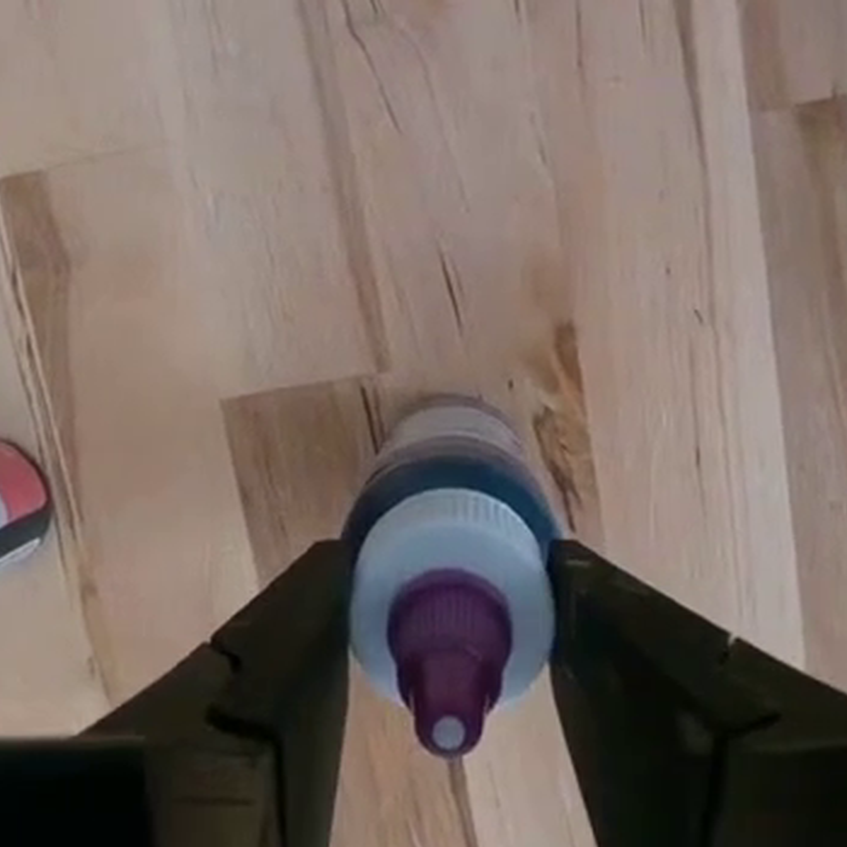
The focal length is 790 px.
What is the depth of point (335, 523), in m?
0.198
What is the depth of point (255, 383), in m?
0.194
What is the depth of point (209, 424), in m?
0.197
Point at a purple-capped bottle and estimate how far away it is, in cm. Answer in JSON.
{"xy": [439, 582], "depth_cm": 9.1}
